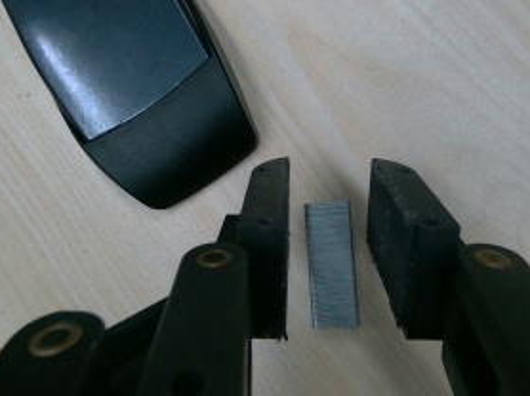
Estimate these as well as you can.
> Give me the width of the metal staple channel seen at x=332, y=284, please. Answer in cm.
1.2cm
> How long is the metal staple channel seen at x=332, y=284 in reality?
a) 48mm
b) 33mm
b) 33mm
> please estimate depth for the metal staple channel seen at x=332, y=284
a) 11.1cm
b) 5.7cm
a) 11.1cm
